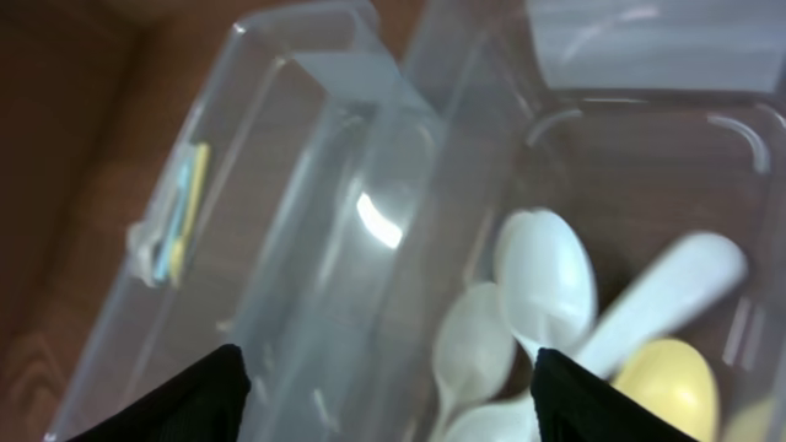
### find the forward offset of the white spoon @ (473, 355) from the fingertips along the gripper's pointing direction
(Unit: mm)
Around 75 millimetres to go.

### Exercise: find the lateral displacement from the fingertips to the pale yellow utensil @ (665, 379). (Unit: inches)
Something like 4.1 inches right.

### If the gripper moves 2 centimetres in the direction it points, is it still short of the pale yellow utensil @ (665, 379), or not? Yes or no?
Yes

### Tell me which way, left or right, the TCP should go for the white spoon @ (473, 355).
Pretty sure it's right.

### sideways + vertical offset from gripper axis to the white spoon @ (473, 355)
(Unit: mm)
It's 40 millimetres right and 67 millimetres down in the gripper's frame.

